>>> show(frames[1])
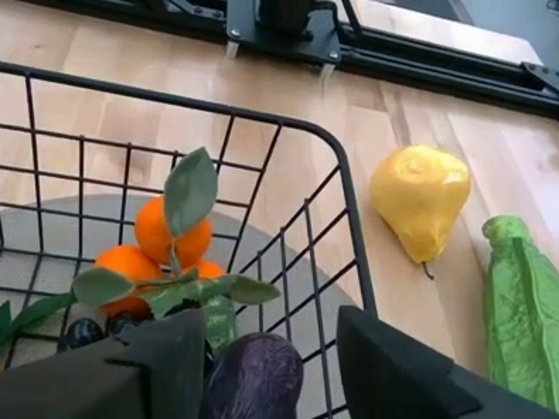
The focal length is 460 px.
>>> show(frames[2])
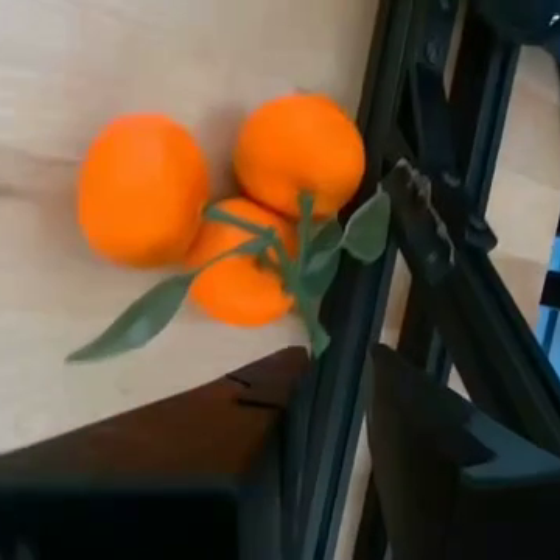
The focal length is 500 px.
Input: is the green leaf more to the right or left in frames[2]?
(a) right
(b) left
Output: (a)
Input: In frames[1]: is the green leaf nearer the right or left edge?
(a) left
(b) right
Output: (a)
